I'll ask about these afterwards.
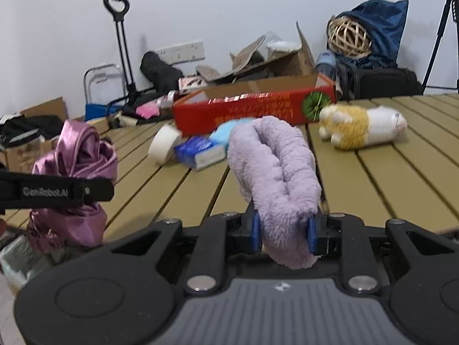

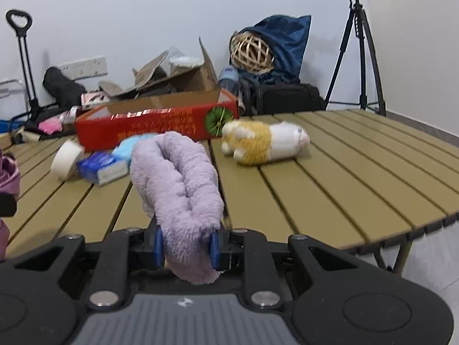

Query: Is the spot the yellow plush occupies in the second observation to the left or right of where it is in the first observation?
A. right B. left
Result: B.
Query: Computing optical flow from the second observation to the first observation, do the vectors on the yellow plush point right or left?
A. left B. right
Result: B.
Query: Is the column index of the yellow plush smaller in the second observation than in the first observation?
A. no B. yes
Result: B.
